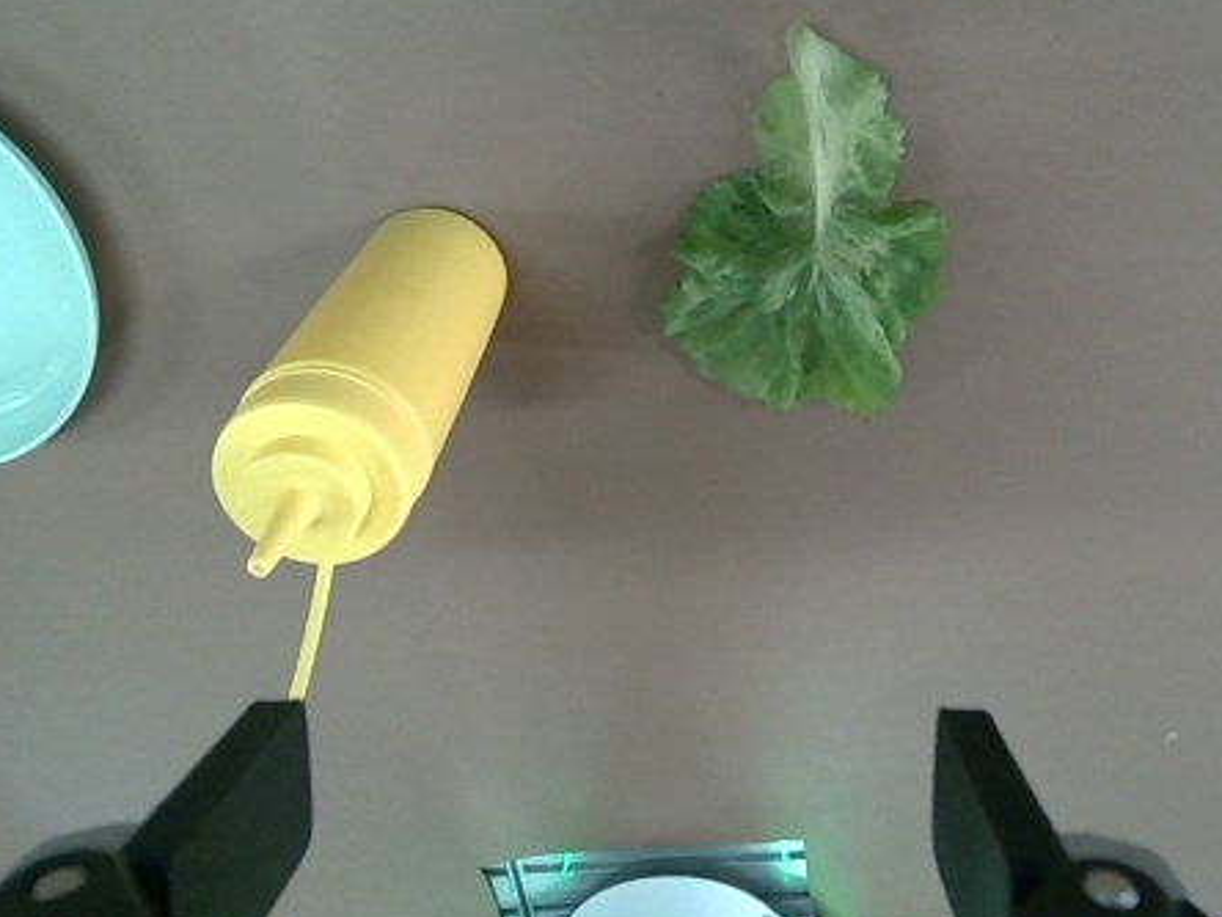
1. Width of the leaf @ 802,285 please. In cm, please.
Around 11 cm
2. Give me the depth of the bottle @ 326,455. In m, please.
Around 0.31 m
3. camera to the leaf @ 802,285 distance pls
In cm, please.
Around 45 cm
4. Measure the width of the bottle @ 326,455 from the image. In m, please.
Around 0.06 m
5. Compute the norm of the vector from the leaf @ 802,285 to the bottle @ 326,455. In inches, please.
Around 8 in
